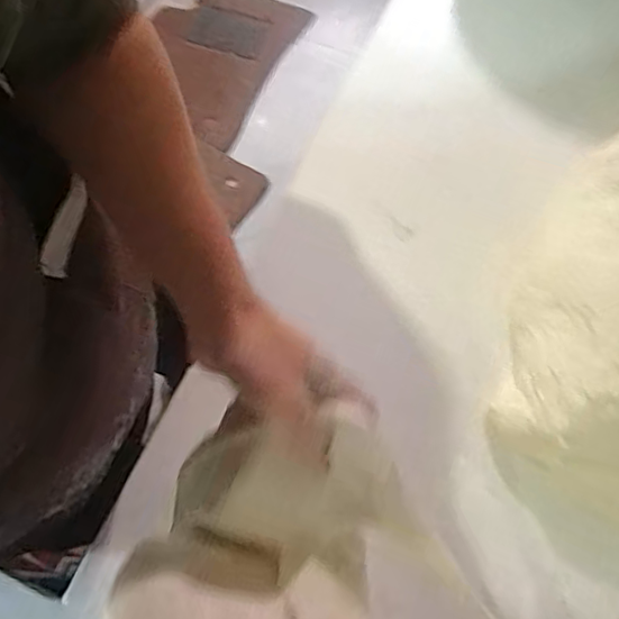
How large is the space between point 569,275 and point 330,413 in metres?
0.304

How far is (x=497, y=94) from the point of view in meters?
0.766

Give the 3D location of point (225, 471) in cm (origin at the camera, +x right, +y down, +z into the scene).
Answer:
(-5.7, 10.8, 46.8)

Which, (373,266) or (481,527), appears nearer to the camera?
(481,527)

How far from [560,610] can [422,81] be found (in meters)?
0.593

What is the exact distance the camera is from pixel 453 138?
74.8 cm

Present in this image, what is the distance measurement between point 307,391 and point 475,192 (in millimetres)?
378

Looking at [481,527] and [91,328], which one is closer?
[91,328]

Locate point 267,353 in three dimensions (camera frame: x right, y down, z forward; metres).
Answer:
(-0.025, 0.025, 0.416)

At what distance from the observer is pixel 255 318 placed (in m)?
0.419

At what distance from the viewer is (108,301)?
460 millimetres

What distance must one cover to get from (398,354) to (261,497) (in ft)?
0.818

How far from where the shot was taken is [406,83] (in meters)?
0.807

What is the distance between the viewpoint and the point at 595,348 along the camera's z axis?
1.849ft

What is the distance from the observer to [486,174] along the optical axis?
2.315ft

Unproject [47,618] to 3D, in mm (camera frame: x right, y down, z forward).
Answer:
(-210, 245, 566)

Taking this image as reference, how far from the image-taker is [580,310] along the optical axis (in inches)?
23.21

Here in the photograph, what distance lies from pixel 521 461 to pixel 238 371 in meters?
0.295

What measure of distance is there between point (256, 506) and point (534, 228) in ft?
1.288

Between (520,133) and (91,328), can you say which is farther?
(520,133)

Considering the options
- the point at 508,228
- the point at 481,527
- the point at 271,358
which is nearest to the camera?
the point at 271,358

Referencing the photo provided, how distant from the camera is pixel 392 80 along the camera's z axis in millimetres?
810

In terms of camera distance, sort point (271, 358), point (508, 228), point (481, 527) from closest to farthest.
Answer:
point (271, 358) → point (481, 527) → point (508, 228)
